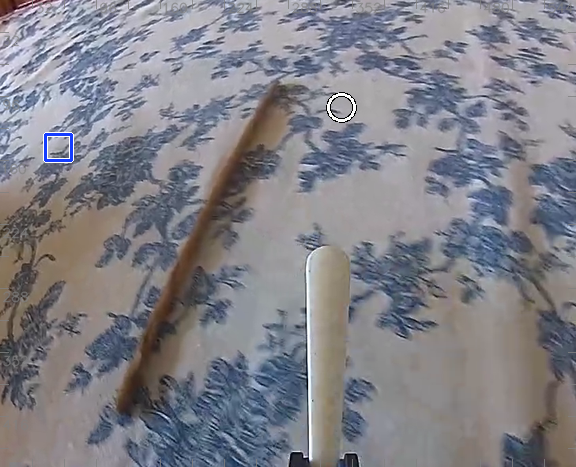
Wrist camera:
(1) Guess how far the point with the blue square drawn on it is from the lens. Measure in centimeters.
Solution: 29.1
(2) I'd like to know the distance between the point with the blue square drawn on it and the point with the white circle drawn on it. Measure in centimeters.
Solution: 17.9
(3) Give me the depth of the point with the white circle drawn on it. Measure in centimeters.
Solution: 25.8
